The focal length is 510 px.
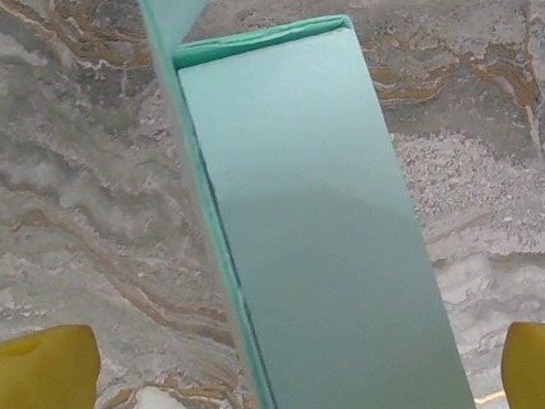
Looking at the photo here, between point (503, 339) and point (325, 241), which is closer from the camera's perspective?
point (325, 241)

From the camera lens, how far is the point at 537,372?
8.2 cm

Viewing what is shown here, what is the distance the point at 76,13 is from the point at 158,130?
2.43 inches

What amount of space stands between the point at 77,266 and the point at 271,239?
0.442 ft

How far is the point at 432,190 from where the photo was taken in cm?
20.5

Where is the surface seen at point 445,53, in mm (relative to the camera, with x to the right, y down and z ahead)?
(73, -64, 205)

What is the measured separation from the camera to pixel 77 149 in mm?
209

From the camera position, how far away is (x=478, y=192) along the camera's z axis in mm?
204

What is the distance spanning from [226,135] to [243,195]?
13mm

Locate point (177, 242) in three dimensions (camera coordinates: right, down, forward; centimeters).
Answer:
(-3.8, 1.5, 20.8)

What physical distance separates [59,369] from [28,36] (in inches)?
6.84

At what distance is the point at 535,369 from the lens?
0.270 feet

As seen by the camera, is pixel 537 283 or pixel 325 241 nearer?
pixel 325 241

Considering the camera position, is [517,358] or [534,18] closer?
[517,358]

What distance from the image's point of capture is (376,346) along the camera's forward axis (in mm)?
101

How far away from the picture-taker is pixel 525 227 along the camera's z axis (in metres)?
0.20

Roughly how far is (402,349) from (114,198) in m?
0.14

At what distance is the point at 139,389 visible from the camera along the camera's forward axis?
208mm

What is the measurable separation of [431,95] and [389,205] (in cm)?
11.9

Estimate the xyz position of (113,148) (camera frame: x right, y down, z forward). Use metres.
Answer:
(-0.065, -0.023, 0.209)

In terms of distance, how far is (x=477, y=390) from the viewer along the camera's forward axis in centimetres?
20.4
